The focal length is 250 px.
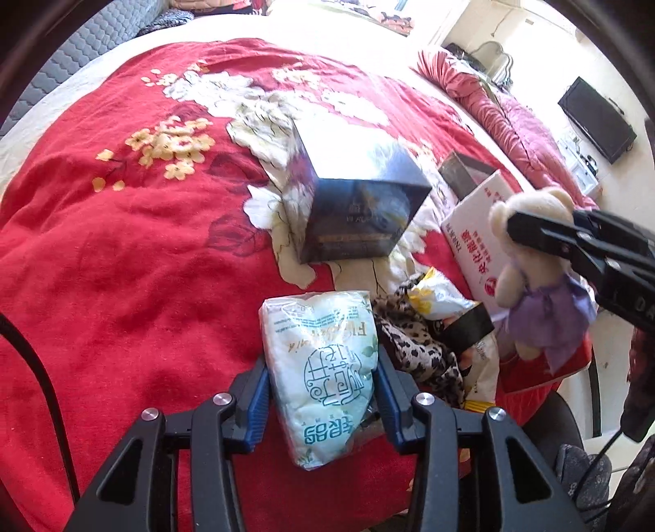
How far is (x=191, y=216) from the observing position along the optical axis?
0.478 feet

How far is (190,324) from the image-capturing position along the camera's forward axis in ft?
0.401

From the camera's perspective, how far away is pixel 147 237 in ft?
0.412

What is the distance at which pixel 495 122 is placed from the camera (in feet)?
1.990

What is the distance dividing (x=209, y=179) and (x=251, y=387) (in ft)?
0.513

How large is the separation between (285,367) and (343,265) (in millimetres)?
99

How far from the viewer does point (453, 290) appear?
0.146 metres

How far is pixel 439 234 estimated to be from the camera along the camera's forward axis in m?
0.214

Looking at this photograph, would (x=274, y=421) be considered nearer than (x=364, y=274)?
Yes

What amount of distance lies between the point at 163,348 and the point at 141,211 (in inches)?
3.67

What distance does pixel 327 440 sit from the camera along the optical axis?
82mm

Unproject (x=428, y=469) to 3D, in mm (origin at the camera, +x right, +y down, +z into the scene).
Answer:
(26, 45, 46)

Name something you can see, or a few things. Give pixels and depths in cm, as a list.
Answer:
- dark box (360, 192): 12.8 cm
- tissue pack (323, 368): 9.1 cm
- bedspread (123, 245): 11.6 cm

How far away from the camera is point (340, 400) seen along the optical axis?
0.088 meters

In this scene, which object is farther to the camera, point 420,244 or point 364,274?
point 420,244

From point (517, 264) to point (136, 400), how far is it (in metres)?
0.221

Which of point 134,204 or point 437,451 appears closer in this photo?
point 437,451

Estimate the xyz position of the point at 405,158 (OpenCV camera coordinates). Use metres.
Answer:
(0.054, -0.085, 0.146)
